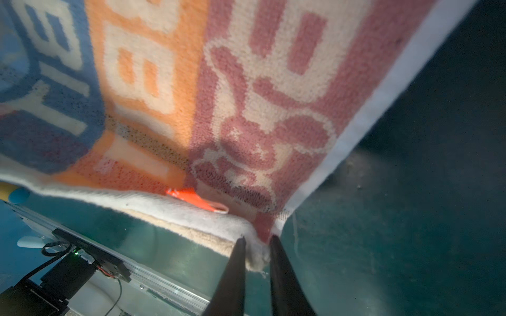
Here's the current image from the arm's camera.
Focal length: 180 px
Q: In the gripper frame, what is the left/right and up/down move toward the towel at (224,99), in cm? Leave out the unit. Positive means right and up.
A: [-1.2, 7.0]
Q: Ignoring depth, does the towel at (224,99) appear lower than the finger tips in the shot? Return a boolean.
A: False
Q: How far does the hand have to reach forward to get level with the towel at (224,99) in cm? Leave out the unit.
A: 1.8
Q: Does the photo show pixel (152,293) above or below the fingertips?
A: Below
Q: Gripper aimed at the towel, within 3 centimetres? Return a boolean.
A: False
